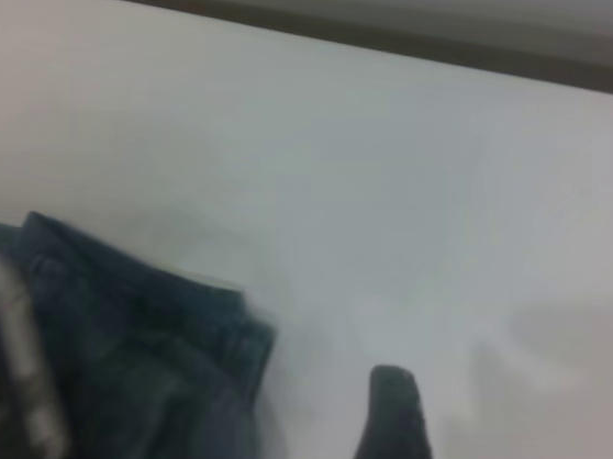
Q1. Going by depth from the camera, is the surface at (137, 152) the nearer one relative to the surface at (391, 356)? Return a boolean.
A1. False

Q2. delta depth the surface at (559, 4) vs the surface at (530, 376) (cm)? Roughly is fine.
A2. 7 cm

Q3. Estimate the camera's range to the surface at (522, 131). Give it in cm. Roughly is fine.
A3. 41 cm

Q4. how far the surface at (391, 356) from the surface at (461, 212)
Give it in cm. Roughly is fine.
A4. 10 cm

Q5. camera to the surface at (461, 212) distance pls
Give it in cm. Roughly is fine.
A5. 40 cm

